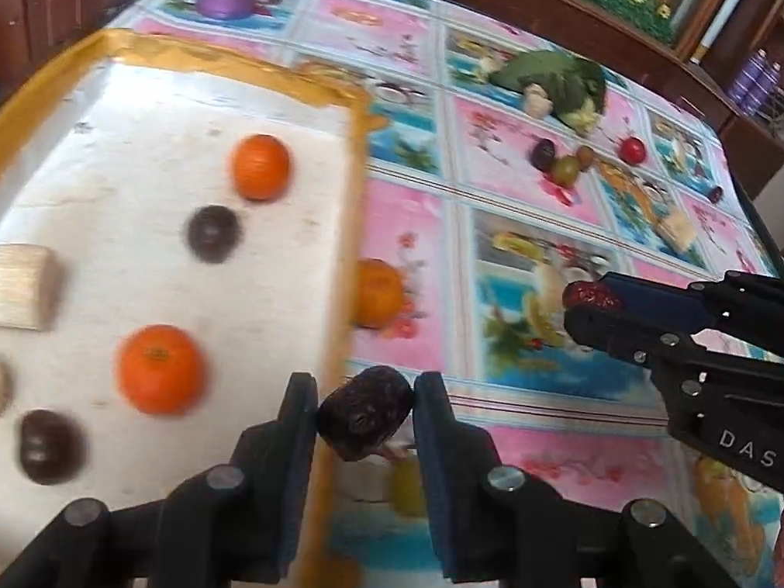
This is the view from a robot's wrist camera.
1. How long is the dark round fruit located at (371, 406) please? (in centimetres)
2.5 cm
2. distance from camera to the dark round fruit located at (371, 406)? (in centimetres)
11.1 cm
